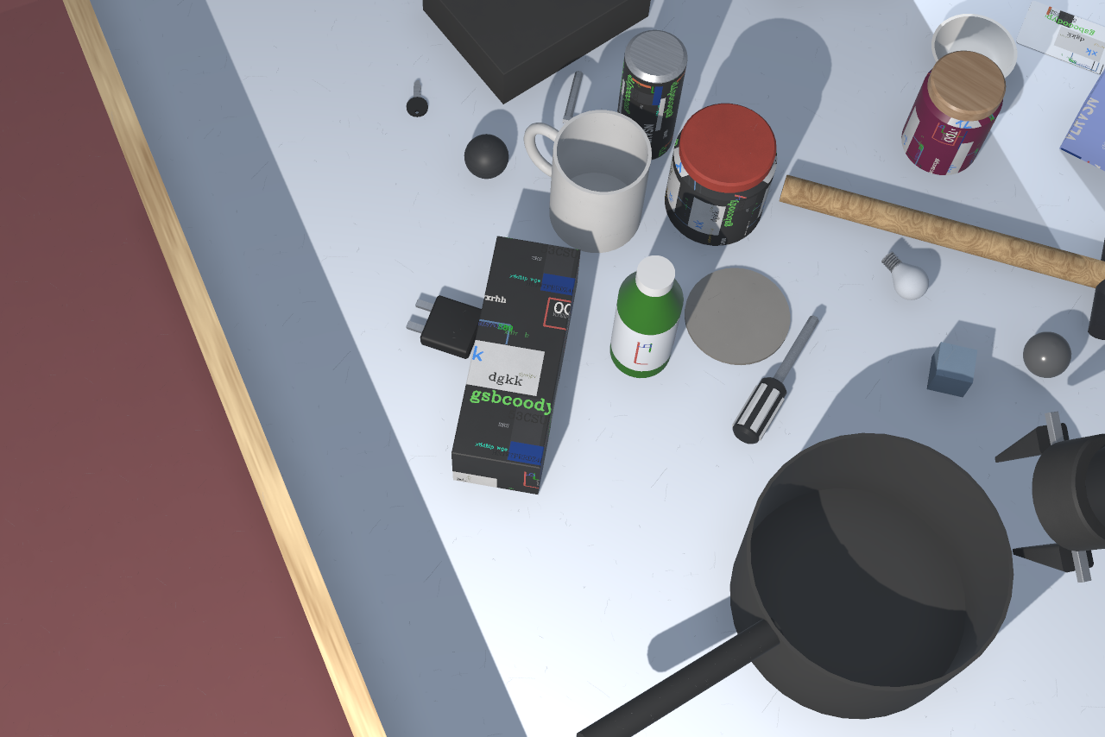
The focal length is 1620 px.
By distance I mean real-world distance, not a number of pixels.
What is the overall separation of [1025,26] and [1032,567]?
1.766 feet

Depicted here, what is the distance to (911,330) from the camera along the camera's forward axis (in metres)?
1.410

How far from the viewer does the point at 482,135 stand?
1.436 m

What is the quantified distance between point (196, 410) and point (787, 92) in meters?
1.056

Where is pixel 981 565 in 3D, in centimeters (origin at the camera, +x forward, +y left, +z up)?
(126.7, -33.6, -15.5)

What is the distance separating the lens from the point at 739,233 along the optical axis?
1.418 metres

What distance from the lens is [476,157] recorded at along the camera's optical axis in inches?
56.10

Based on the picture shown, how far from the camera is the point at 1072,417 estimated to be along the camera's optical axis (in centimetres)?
138.2

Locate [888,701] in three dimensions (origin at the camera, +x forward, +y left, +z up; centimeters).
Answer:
(120.3, -25.0, -24.8)

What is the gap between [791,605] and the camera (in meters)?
1.303

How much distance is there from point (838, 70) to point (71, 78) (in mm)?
1356

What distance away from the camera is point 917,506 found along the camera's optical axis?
132.6cm

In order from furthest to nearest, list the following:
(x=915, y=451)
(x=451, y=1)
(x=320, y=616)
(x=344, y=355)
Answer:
(x=451, y=1) → (x=344, y=355) → (x=915, y=451) → (x=320, y=616)

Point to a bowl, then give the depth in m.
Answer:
[976,40], 1.530 m

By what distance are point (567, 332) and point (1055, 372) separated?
415 mm

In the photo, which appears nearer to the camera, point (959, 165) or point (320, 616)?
point (320, 616)

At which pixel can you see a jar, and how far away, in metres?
(721, 174), 1.344 metres

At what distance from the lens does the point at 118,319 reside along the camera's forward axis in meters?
2.273

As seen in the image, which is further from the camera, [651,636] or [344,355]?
[344,355]
